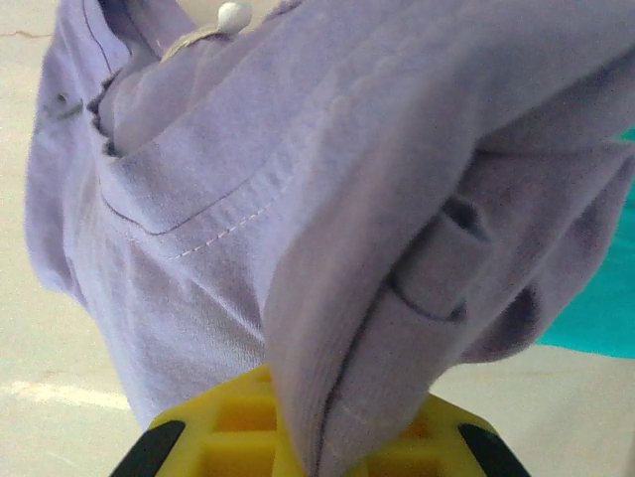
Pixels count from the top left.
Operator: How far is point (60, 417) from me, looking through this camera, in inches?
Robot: The depth is 10.1 in.
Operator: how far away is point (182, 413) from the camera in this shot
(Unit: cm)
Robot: 6.6 cm or so.
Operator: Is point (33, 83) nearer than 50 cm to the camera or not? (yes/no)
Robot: Yes.
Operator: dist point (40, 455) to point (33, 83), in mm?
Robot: Around 240 mm, point to point.
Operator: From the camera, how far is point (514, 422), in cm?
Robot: Depth: 27.5 cm.
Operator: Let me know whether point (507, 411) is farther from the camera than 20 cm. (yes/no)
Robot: Yes.
